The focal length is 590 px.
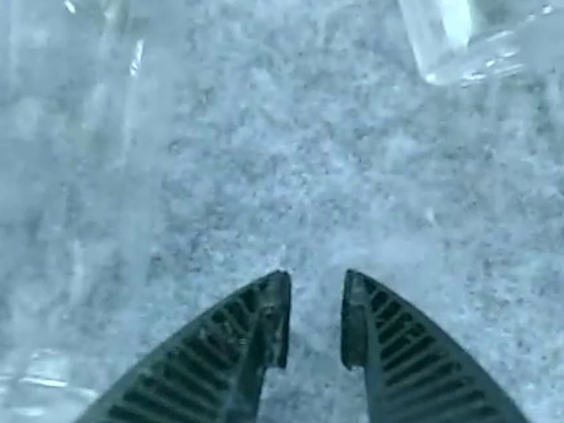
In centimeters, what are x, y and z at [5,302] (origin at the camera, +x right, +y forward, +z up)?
(-5.9, 13.6, -1.9)

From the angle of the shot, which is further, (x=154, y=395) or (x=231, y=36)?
(x=231, y=36)

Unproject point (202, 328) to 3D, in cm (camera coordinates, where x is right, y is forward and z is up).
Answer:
(-1.4, 10.8, -2.1)

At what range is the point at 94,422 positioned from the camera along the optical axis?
0.295ft

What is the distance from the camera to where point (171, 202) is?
137mm

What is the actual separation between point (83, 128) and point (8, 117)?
16 millimetres

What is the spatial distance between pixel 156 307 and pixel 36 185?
1.49 inches

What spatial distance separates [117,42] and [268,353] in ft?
0.258

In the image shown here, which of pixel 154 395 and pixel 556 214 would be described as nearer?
pixel 154 395

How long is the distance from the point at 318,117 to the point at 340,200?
0.020 m

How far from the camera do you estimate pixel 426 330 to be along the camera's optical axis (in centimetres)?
10.6

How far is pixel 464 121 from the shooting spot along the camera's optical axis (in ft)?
0.455

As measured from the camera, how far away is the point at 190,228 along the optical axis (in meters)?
0.137

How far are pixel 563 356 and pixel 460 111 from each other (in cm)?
6.2

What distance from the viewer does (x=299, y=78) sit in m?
0.139

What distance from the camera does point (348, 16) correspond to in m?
0.140

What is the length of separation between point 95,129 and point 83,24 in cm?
2.5

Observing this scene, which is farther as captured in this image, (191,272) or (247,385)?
(191,272)

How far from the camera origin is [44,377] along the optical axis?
5.31 inches

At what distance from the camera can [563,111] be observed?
0.457ft

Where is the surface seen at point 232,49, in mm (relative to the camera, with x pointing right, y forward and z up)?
(-12, 139, 38)
